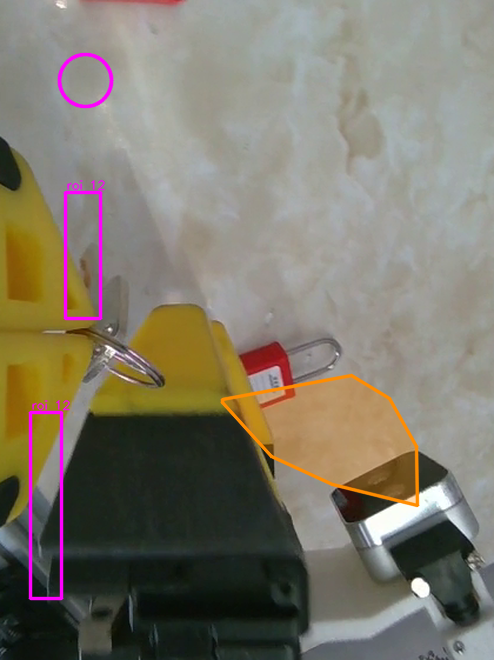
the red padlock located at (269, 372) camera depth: 12.4 inches
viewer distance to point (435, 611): 5.7 inches
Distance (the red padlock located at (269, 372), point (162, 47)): 7.8 inches
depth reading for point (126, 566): 4.4 inches
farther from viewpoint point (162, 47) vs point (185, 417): Point (162, 47)
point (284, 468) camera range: 15.7 inches
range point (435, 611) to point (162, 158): 9.1 inches
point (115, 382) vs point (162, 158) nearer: Point (115, 382)
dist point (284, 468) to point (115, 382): 12.3 inches
